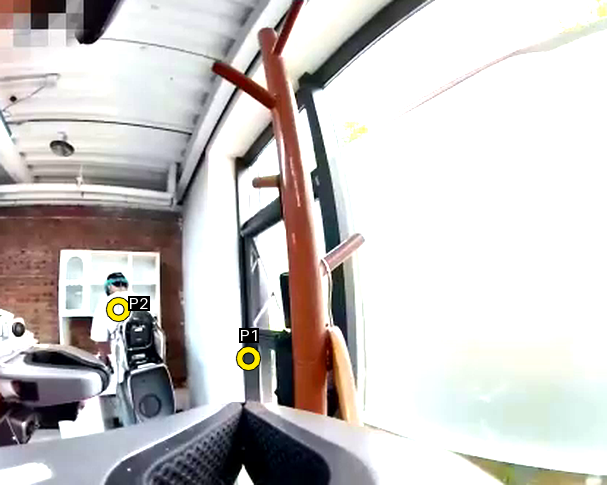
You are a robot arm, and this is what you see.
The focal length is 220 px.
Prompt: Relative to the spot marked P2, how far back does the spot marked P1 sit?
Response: 0.34 meters

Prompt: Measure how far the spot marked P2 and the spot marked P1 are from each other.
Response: 1.04 meters

